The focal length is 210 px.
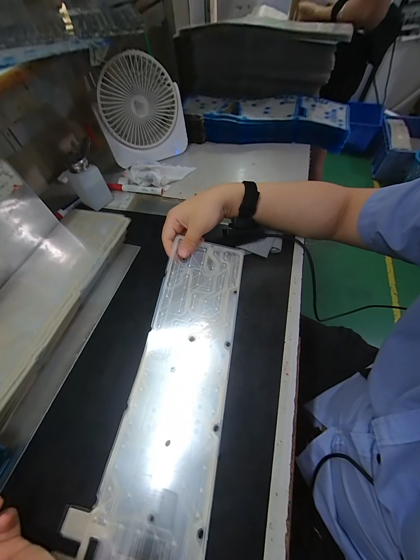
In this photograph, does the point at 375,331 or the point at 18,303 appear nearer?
the point at 18,303

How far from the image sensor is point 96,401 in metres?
0.551

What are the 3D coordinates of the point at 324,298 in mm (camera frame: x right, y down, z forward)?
(739, 121, 1380)

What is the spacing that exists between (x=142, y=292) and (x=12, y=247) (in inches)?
12.27

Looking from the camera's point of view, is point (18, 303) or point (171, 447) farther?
point (18, 303)

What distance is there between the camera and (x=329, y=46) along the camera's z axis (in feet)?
1.727

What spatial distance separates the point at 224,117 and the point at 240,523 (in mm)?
768

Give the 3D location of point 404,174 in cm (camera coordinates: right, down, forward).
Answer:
(184.6, -100.0, 203.9)

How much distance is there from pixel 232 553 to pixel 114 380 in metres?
0.473

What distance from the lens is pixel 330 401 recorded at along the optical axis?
41.5 centimetres

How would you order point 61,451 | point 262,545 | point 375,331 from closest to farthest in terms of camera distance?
point 262,545
point 61,451
point 375,331

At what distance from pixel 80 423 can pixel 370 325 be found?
1.400m

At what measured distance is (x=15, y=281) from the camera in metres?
0.357

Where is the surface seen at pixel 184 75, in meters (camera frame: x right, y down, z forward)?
(-0.072, -0.576, 0.604)

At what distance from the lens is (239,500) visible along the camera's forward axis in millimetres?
226

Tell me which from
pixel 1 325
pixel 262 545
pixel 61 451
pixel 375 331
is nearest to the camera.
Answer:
pixel 262 545

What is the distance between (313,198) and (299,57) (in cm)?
47.3

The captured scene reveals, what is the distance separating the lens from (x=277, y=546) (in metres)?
0.210

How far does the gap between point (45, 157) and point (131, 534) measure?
2.512 feet

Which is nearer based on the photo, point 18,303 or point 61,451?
point 18,303

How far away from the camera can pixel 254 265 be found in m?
0.381

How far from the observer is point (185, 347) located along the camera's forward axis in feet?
1.022

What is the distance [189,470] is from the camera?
240mm
